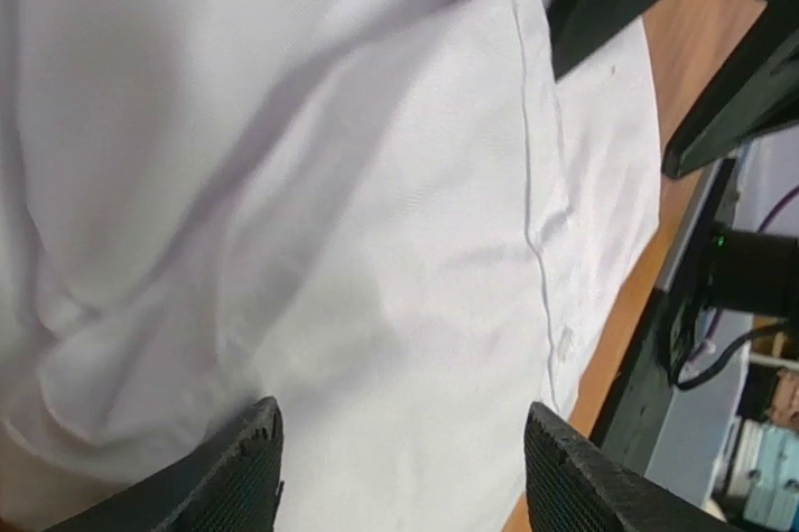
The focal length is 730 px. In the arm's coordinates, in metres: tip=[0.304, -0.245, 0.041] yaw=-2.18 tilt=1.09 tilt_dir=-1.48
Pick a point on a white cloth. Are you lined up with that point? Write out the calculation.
White cloth: at (202, 139)
Going straight down, the gripper lands at: (309, 394)
Gap right in the picture ≈ -0.030 m
Gap up in the picture ≈ 0.056 m
Picture right, in the arm's axes = (cos(yaw), sin(yaw)) = (cos(-2.18), sin(-2.18)) = (-0.572, -0.820)
Picture up, in the arm's axes = (-sin(yaw), cos(yaw)) = (0.820, -0.572)
Move = gap right · picture right + gap up · picture up = -0.030 · (-0.572, -0.820) + 0.056 · (0.820, -0.572) = (0.063, -0.007) m
Goal = tip + move = (0.304, -0.245) + (0.063, -0.007) = (0.367, -0.252) m
Distance to move = √(0.063² + (-0.007)²) = 0.063 m
Lined up (within 0.02 m)? 0.063 ≥ 0.02, so no
